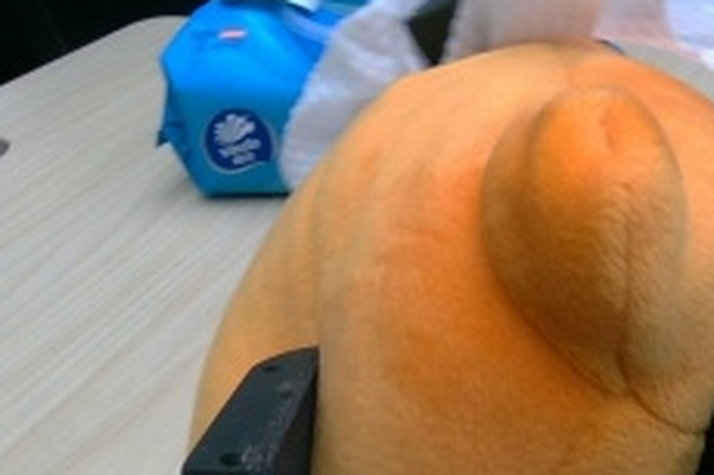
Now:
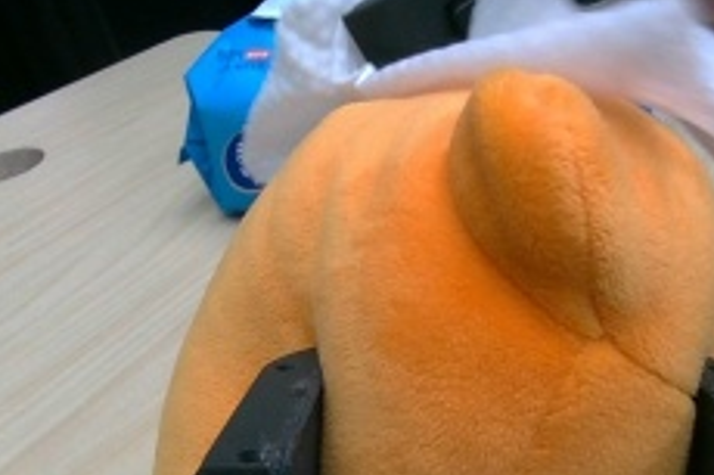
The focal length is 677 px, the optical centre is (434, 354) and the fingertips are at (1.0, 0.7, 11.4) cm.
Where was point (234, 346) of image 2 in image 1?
[268, 328]
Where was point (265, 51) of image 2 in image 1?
[241, 30]
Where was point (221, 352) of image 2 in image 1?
[258, 332]
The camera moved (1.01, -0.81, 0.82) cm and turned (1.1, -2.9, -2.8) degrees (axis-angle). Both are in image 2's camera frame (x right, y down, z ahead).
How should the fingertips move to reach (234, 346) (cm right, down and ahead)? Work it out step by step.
Match in image 1: (268, 328)
Lens distortion: small
Corrected for the turn = (268, 328) rotated by (-1.1, 2.9, 2.8) degrees = (305, 334)
Parallax in x = 305 - 234 = 71 px
Pixels from centre = 305 - 434 = -129 px
Depth = (focal length · move right - pixels from centre · move ahead) / parallax = (677 · 1.01 - (-129) · 0.82) / 71 = (683.77 - (-105.78)) / 71 = 789.55 / 71 = 11.1 cm
Right of the camera = (x - centre x) · depth / focal length = (234 - 434) · 11.1 / 677 = -3.3 cm
Down from the camera = (y - centre y) · depth / focal length = (346 - 354) · 11.1 / 677 = -0.1 cm
Offset = (right, down, depth) - fingertips = (-3.3, -0.1, 11.1) - (1.0, 0.7, 11.4) = (-4.3, -0.8, -0.3) cm
Between the fingers? maybe
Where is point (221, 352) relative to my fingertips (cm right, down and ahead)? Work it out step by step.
Match in image 1: (258, 332)
Lens distortion: small
Corrected for the turn = (258, 332) rotated by (-1.1, 2.9, 2.8) degrees = (295, 338)
Parallax in x = 295 - 221 = 74 px
Pixels from centre = 295 - 434 = -139 px
Depth = (focal length · move right - pixels from centre · move ahead) / parallax = (677 · 1.01 - (-139) · 0.82) / 74 = (683.77 - (-113.98)) / 74 = 797.75 / 74 = 10.8 cm
Right of the camera = (x - centre x) · depth / focal length = (221 - 434) · 10.8 / 677 = -3.4 cm
Down from the camera = (y - centre y) · depth / focal length = (352 - 354) · 10.8 / 677 = 0.0 cm
Offset = (right, down, depth) - fingertips = (-3.4, 0.0, 10.8) - (1.0, 0.7, 11.4) = (-4.4, -0.7, -0.6) cm
Between the fingers? maybe
